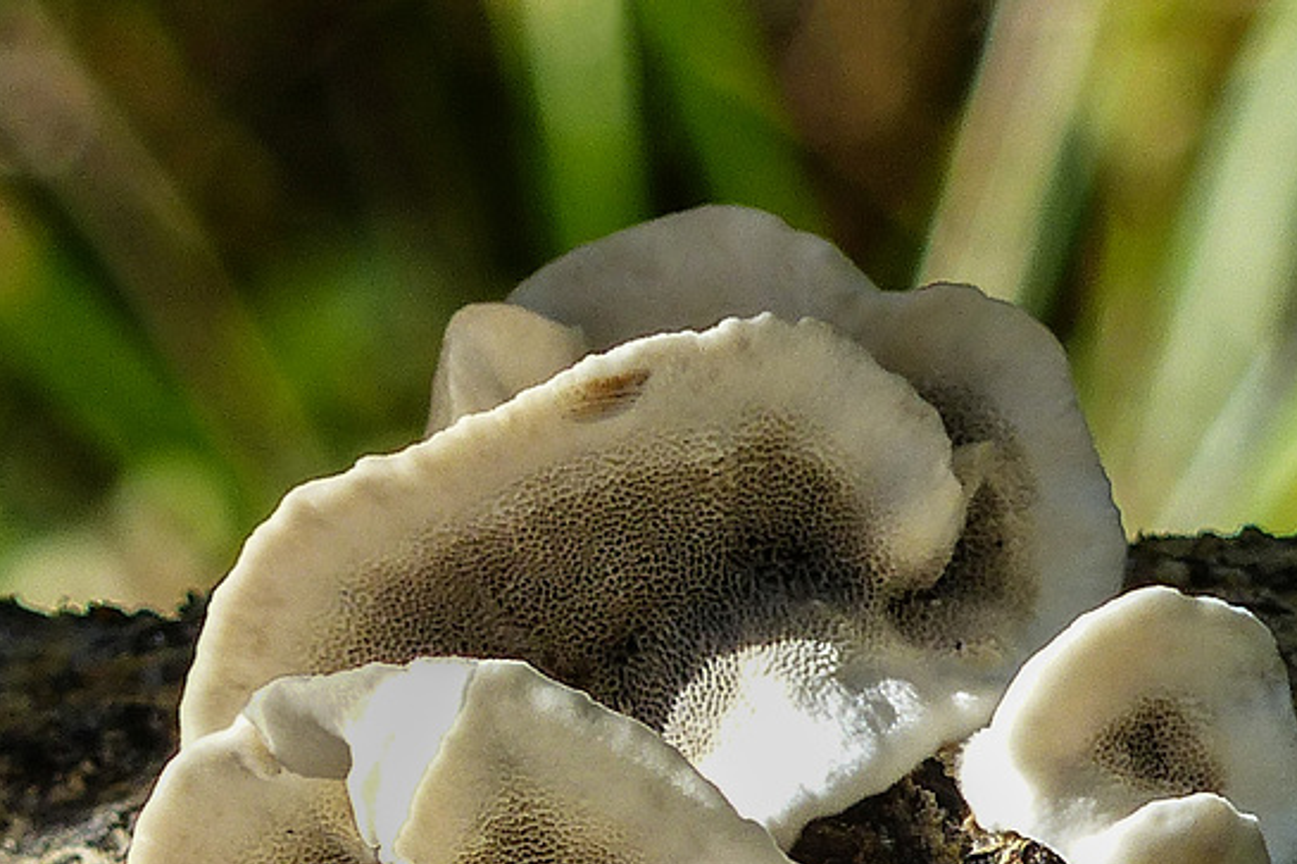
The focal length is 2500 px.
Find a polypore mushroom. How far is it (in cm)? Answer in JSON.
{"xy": [712, 515], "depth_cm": 12.2}
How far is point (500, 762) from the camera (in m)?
0.11
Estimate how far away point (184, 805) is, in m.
0.11
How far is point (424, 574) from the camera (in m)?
0.12
